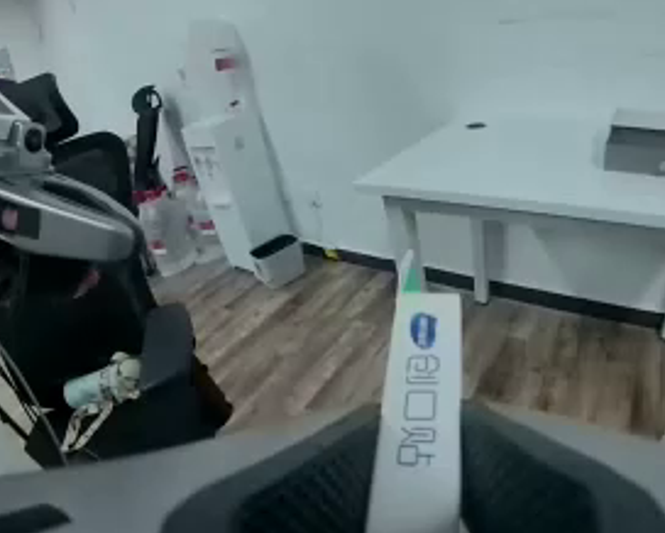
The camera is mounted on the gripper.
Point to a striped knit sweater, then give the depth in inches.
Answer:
No striped knit sweater in view, so I can't say.
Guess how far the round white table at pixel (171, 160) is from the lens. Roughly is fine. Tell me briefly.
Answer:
I can't see the round white table here.
